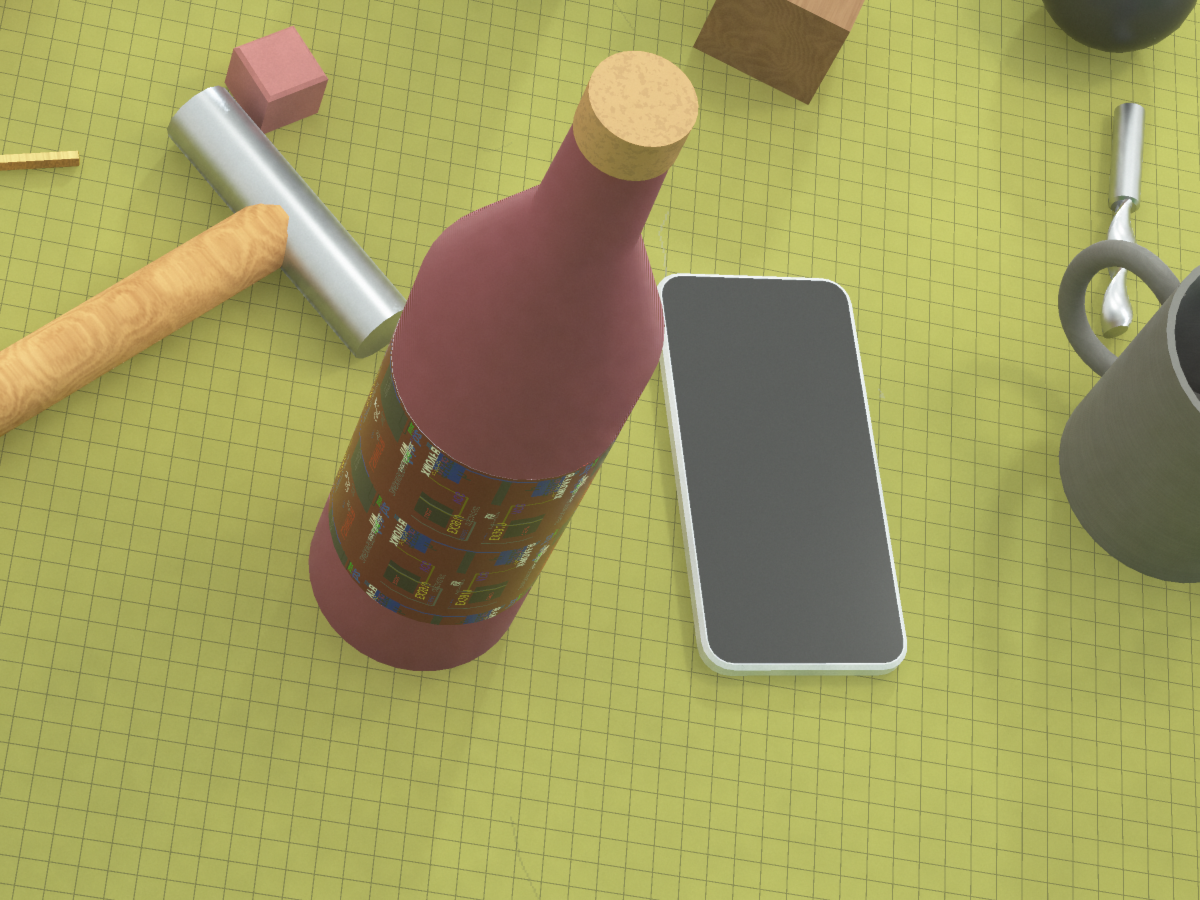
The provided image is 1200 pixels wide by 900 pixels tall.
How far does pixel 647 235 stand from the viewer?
1.141 metres

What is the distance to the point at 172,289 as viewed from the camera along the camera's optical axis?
3.444ft

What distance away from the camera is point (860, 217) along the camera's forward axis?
1170mm

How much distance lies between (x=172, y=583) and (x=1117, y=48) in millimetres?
449

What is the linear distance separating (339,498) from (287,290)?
127 millimetres

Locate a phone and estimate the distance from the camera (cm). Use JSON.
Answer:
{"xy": [778, 478], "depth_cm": 109.7}

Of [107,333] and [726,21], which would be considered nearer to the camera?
[107,333]

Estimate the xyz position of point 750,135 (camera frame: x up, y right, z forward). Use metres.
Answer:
(0.122, 0.059, 1.174)

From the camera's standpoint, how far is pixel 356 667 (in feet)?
3.380

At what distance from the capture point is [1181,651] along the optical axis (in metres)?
1.117

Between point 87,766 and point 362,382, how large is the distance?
178 millimetres

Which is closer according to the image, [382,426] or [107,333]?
[382,426]

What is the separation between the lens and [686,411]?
1.100 meters

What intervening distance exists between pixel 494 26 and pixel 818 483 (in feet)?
0.733

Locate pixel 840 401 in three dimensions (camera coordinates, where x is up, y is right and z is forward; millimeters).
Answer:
(18, 89, 1119)

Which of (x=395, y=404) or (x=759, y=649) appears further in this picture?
(x=759, y=649)

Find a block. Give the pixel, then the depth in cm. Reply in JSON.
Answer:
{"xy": [276, 79], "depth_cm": 109.9}

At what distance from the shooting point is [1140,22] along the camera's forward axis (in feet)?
3.921

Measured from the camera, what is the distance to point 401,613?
0.997 m
